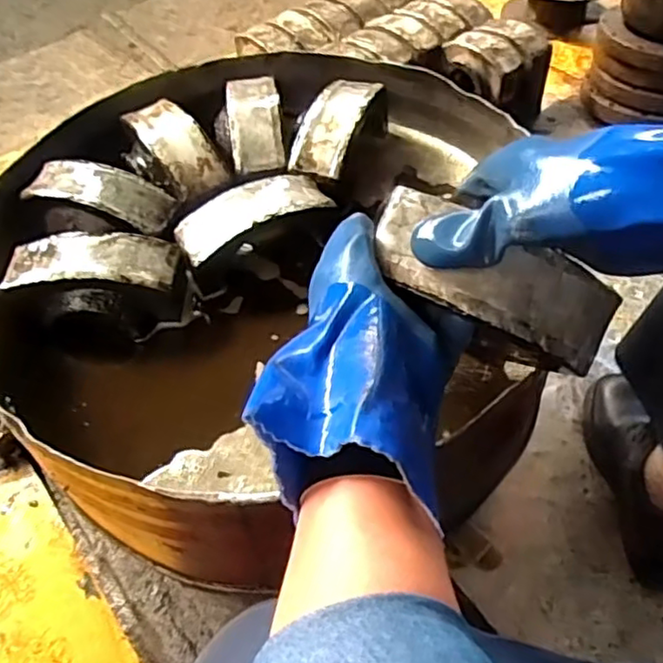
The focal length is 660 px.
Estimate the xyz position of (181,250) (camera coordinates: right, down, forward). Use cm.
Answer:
(-15.0, -8.1, 65.7)

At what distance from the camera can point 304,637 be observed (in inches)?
9.64

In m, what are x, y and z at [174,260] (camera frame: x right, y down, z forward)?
(-0.153, -0.069, 0.643)

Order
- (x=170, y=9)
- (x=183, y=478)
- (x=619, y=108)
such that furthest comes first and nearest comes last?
(x=170, y=9)
(x=619, y=108)
(x=183, y=478)

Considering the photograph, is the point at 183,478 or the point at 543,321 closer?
the point at 543,321

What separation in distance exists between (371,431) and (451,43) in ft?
3.767

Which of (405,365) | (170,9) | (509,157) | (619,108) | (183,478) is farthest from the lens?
(170,9)

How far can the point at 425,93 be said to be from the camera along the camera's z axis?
77.8 centimetres

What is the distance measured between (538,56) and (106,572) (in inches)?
43.75

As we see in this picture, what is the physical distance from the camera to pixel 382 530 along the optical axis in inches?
11.04

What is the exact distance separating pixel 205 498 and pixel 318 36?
3.635 ft

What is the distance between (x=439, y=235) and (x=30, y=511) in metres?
0.778

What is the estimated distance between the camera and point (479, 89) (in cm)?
121.8

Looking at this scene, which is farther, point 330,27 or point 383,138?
point 330,27

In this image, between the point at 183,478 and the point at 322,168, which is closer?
the point at 183,478

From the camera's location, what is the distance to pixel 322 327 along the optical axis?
0.346 m

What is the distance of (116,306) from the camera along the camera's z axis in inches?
24.63

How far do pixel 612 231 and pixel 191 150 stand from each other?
0.501 m

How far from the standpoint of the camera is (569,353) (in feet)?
1.350

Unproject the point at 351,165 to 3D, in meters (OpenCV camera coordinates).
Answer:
(0.024, -0.197, 0.782)

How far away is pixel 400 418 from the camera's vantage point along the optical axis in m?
0.309

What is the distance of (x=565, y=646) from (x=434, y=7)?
115.7 centimetres

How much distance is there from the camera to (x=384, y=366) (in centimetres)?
32.2
